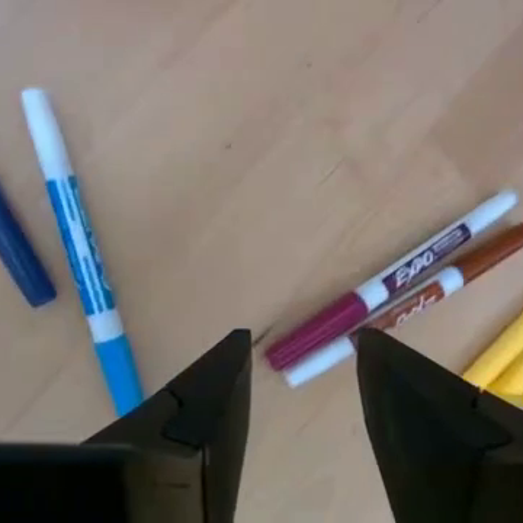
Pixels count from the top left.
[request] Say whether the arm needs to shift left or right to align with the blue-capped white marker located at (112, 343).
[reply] left
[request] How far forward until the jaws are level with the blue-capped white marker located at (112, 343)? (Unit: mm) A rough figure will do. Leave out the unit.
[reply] 52
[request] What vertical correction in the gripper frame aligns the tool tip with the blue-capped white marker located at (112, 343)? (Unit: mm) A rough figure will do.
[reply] down by 28
